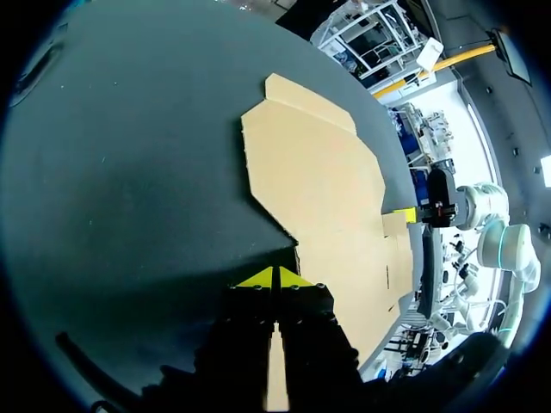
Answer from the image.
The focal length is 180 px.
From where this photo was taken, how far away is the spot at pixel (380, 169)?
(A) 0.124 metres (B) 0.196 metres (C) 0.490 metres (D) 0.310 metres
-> D
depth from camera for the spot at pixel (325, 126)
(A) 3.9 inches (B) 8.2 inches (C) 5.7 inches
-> B
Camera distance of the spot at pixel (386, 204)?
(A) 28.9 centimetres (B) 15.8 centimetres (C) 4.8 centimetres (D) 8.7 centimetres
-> A
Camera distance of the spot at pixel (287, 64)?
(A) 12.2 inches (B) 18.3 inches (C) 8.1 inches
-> C
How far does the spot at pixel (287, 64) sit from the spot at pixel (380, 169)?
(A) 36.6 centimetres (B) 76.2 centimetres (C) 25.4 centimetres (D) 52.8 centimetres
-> C
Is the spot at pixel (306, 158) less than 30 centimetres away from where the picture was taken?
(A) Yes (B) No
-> A
